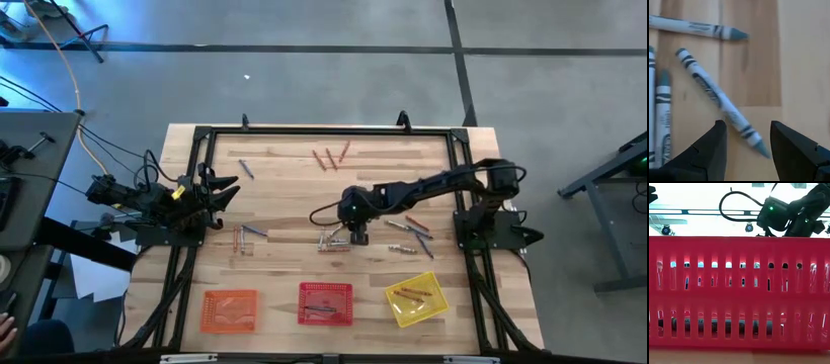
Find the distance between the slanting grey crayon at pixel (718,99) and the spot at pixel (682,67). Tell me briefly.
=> roughly 3.4 centimeters
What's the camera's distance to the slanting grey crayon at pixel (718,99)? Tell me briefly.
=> It's about 13.0 centimeters away.
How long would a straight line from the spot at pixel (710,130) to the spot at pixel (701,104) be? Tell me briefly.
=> 4.3 centimeters
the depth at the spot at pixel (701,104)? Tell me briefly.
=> Looks like 12.9 centimeters.
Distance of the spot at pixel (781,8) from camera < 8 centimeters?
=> no
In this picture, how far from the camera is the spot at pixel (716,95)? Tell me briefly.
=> Depth: 13.0 centimeters.
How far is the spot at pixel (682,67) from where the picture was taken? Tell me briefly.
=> The spot at pixel (682,67) sits about 13.3 centimeters away.
